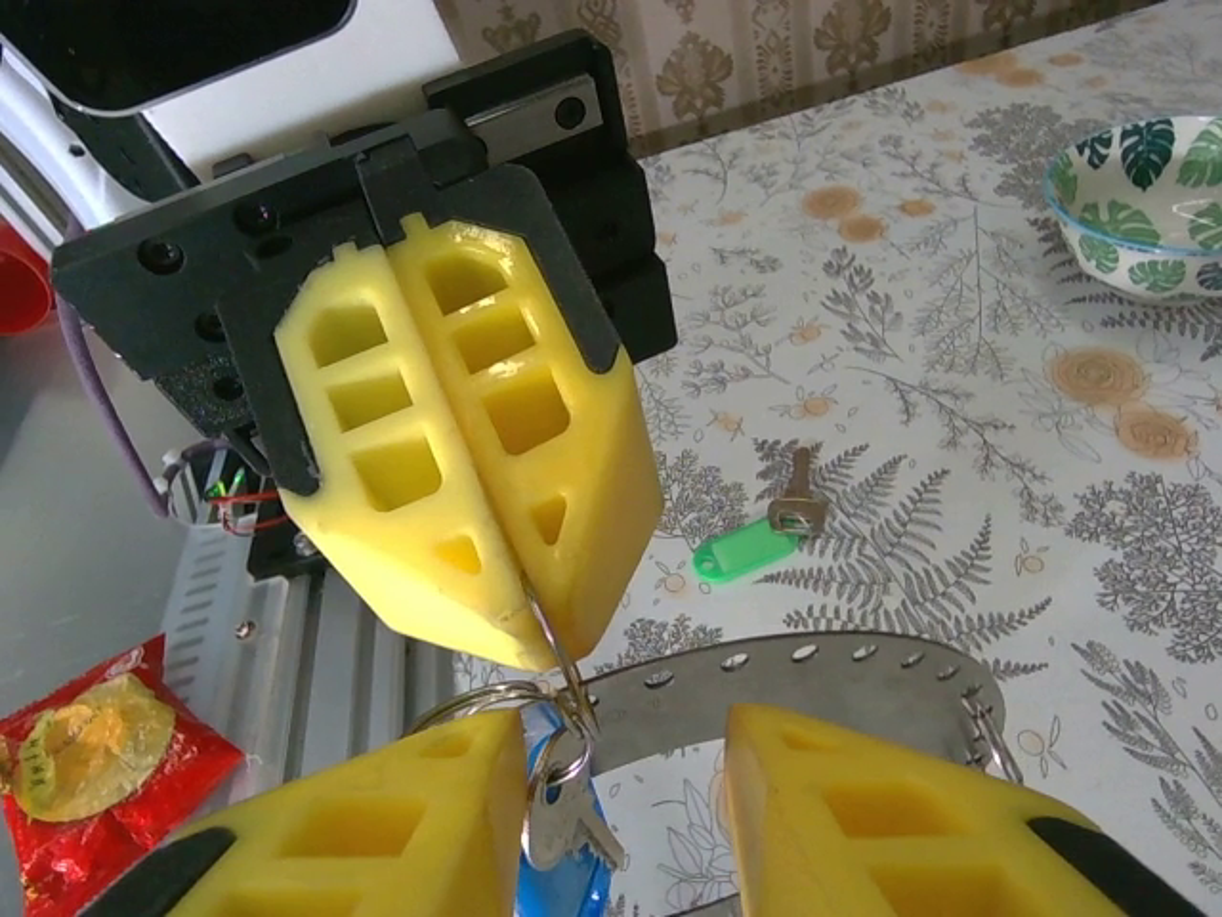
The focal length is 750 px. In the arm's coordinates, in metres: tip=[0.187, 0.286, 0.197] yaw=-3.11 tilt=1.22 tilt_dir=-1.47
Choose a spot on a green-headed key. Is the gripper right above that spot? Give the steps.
Green-headed key: pixel (745, 553)
Going straight down, the gripper lands: below the image
Offset right in the image ≈ 0.021 m
Offset up in the image ≈ 0.159 m
Image right, in the arm's axes = (cos(yaw), sin(yaw)) = (cos(-3.11), sin(-3.11)) = (-1.000, -0.032)
Image up, in the arm's axes = (-sin(yaw), cos(yaw)) = (0.032, -1.000)
Move = offset right × image right + offset up × image up = 0.021 × (-1.000, -0.032) + 0.159 × (0.032, -1.000) = (-0.016, -0.160) m
Target = tip + move = (0.187, 0.286) + (-0.016, -0.160) = (0.171, 0.126) m
Distance to move = √((-0.016)² + (-0.160)²) = 0.161 m
Lined up (within 0.02 m)? 0.161 ≥ 0.02, so no
